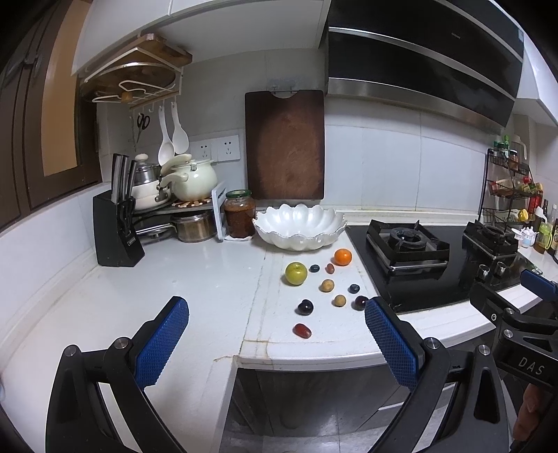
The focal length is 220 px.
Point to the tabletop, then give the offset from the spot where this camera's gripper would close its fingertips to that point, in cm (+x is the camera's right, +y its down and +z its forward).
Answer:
(195, 278), offset (-19.7, 6.9, 36.2)

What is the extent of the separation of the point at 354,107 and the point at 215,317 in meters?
0.766

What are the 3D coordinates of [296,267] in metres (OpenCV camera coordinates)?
(0.042, 0.066, 0.447)

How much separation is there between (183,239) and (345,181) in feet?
1.997

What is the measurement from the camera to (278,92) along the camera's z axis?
2.031ft

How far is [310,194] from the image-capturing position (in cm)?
74.0

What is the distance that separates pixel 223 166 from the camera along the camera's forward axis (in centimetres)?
75.0

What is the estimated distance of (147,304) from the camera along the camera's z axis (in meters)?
0.396

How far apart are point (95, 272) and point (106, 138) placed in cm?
52.3

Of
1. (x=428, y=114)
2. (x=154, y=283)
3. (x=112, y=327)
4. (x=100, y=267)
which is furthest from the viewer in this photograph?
(x=428, y=114)

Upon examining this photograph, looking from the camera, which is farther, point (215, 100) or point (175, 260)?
point (215, 100)

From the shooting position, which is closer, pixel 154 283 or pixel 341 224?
pixel 154 283

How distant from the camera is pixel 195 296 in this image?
432 millimetres

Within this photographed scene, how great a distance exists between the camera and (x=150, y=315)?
366 millimetres

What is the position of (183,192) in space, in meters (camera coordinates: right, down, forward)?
(-0.296, -0.142, 0.629)

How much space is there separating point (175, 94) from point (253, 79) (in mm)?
275

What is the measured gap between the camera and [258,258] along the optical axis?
0.578 meters

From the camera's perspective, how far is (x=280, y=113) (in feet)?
2.082
